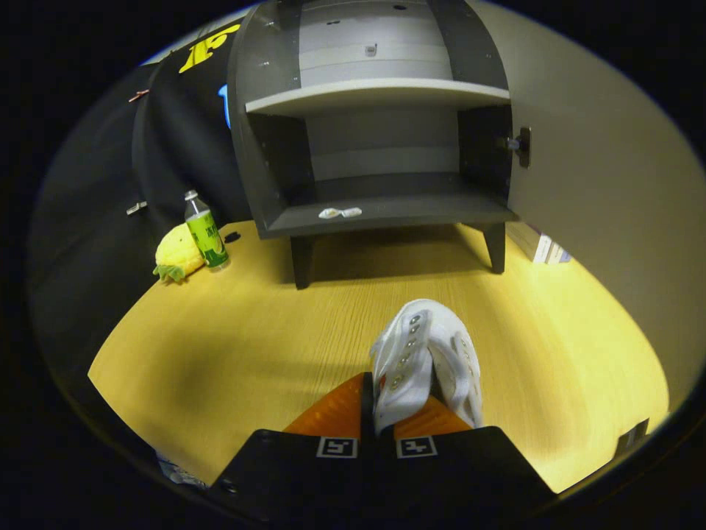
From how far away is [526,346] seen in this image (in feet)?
0.718

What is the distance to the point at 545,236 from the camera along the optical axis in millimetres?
315

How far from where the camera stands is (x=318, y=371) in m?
0.248

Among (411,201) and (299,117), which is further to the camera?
(299,117)

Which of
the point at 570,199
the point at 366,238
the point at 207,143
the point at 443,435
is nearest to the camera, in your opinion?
the point at 443,435

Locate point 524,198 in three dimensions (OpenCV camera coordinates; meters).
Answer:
(0.203, -0.096, 0.226)

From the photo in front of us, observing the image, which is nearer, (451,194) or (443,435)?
(443,435)

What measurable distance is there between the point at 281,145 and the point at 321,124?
178 mm

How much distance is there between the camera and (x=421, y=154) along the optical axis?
0.466 meters

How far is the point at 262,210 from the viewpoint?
28.7cm

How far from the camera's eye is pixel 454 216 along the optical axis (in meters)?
0.272

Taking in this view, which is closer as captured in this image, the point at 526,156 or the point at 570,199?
the point at 570,199

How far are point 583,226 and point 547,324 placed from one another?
176mm

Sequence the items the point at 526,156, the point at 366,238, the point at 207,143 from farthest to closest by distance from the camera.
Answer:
the point at 207,143 → the point at 366,238 → the point at 526,156

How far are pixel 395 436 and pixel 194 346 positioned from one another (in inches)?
14.12

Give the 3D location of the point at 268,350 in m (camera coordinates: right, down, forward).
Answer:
(-0.114, 0.124, 0.283)

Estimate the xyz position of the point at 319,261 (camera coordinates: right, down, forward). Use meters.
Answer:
(-0.062, -0.007, 0.441)

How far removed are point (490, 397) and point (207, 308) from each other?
0.451 m

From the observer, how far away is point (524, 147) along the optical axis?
0.194 metres

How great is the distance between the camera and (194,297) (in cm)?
40.6

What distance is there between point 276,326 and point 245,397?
0.411 ft

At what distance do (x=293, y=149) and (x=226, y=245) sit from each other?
0.362m

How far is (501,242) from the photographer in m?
0.311
